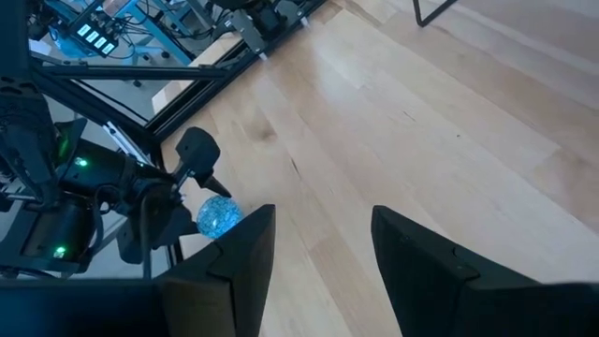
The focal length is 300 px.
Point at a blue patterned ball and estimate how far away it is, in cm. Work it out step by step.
Position in the image: (219, 214)
Edges: (201, 233), (232, 201)
Span in the image = sqrt((232 - 201)^2 + (233 - 201)^2) = 45 px
True span ≈ 5.9 cm
Distance from the camera = focal length * true span / span in the image = 300 * 5.9 / 45 = 39.3 cm
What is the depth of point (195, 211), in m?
0.52
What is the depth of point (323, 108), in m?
0.48
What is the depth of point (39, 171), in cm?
26.2
